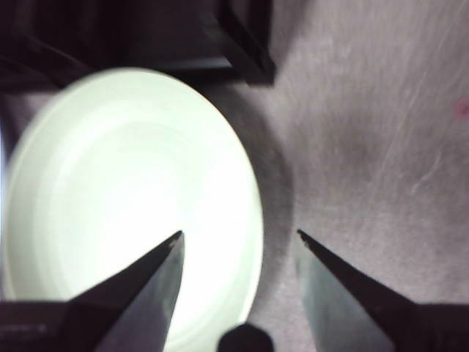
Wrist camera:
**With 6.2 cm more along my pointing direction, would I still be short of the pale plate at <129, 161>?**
yes

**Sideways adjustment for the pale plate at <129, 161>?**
left: 81 mm

